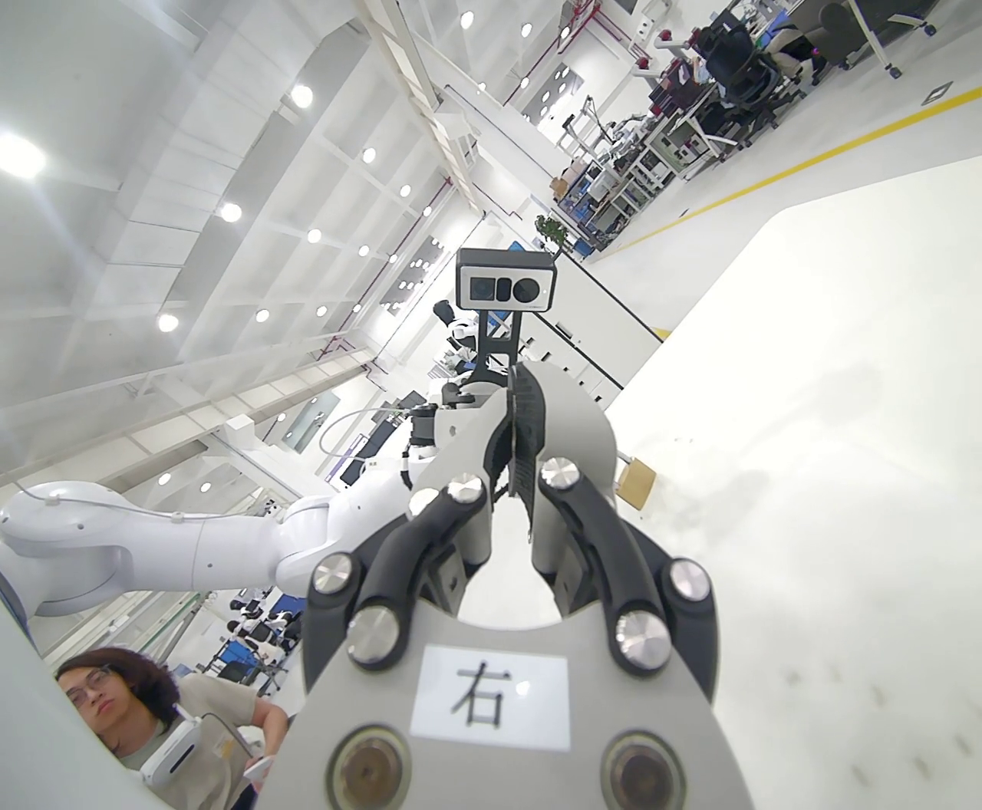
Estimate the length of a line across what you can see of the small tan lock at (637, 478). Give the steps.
Actual span ≈ 4.6 cm
Edge pixels: (626, 502), (645, 464)
Span in the image = √((645 - 626)² + (502 - 464)²) = 42 px
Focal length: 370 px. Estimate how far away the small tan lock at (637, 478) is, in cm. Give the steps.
Distance from the camera = focal length × actual span / span in the image = 370 × 4.6 / 42 = 40.5 cm
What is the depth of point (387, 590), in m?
0.070
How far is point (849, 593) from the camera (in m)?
0.173
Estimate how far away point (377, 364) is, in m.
6.942
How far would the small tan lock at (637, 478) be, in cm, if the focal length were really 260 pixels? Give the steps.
Distance from the camera = focal length × actual span / span in the image = 260 × 4.6 / 42 = 28.5 cm
